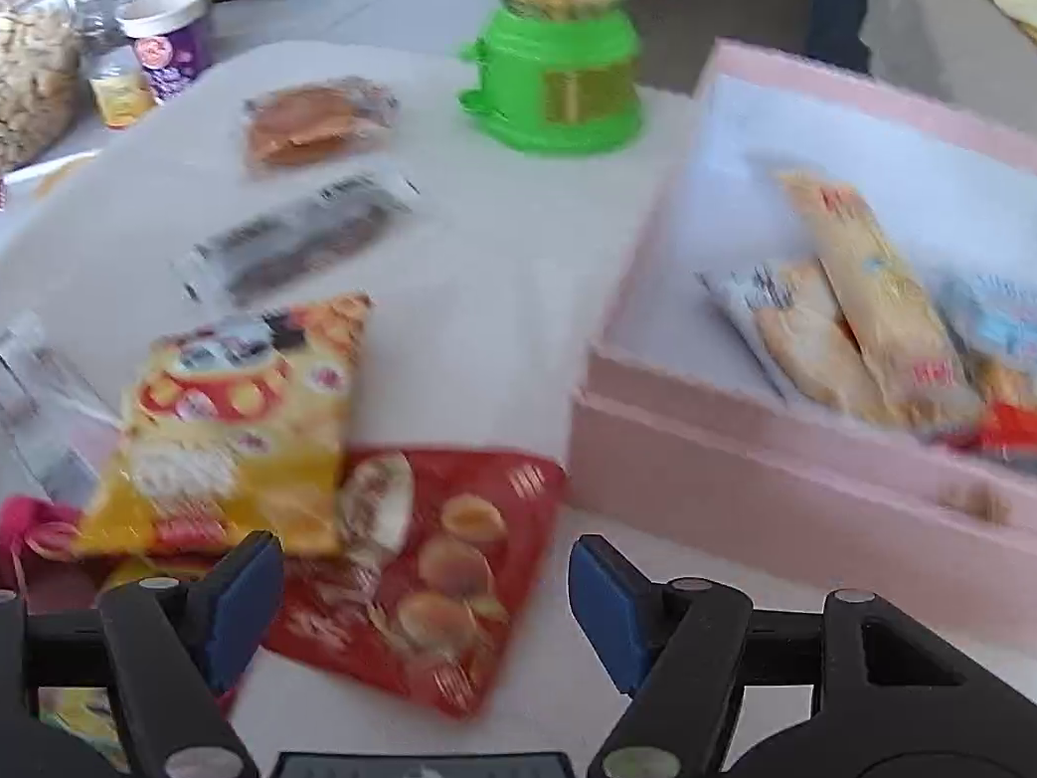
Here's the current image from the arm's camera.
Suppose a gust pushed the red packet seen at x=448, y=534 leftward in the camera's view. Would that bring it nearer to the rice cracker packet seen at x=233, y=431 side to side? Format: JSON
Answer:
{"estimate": "yes"}
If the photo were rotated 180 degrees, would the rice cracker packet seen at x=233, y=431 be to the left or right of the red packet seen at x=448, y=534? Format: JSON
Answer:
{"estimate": "right"}
